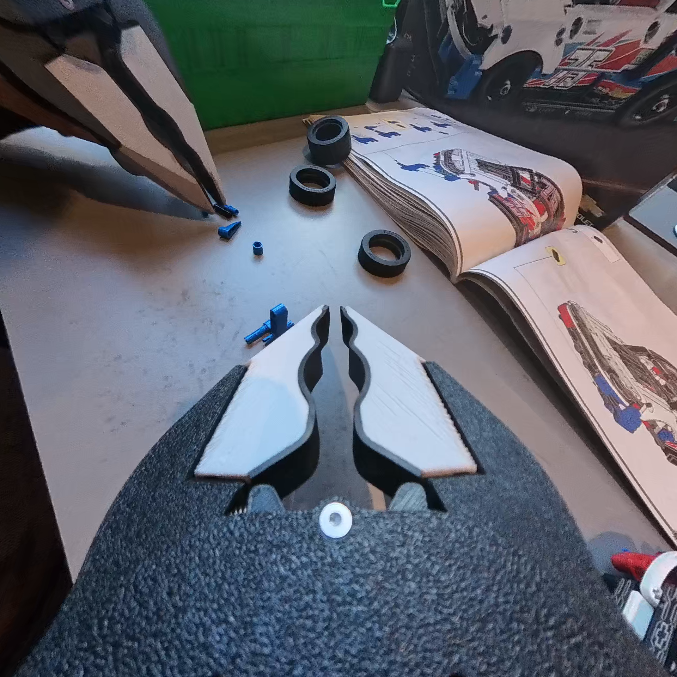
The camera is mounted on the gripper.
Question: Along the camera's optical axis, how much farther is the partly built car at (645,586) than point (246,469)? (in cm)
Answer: 6.5 cm

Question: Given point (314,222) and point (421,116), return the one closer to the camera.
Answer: point (314,222)

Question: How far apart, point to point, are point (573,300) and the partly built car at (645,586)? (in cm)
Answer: 19.1 cm

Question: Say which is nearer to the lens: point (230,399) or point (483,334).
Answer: point (230,399)

